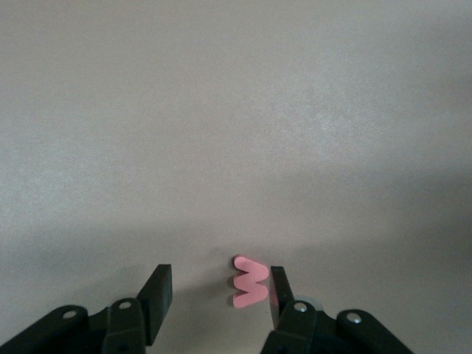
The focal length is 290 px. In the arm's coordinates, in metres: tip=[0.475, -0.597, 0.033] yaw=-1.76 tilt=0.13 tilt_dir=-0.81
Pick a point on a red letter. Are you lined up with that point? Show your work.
Red letter: at (250, 282)
Where the gripper would land: (219, 268)
Gap right in the picture ≈ 0.021 m
Gap up in the picture ≈ -0.009 m
Picture right, in the arm's axes = (cos(yaw), sin(yaw)) = (cos(-1.76), sin(-1.76)) = (-0.188, -0.982)
Picture up, in the arm's axes = (-sin(yaw), cos(yaw)) = (0.982, -0.188)
Move = gap right × picture right + gap up × picture up = 0.021 × (-0.188, -0.982) + (-0.009) × (0.982, -0.188) = (-0.013, -0.019) m
New position = tip + move = (0.475, -0.597) + (-0.013, -0.019) = (0.462, -0.616) m
Distance to move = √((-0.013)² + (-0.019)²) = 0.023 m
Lined up (within 0.02 m)? 0.023 ≥ 0.02, so no
